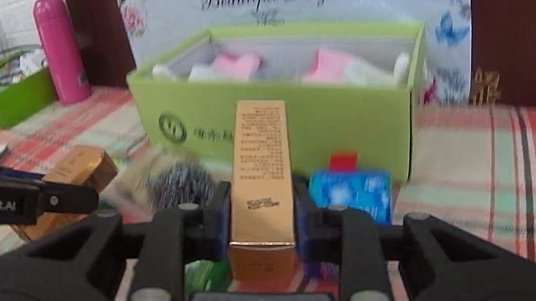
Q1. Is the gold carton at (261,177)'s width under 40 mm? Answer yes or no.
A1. yes

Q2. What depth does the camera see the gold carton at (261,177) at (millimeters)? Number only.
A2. 130

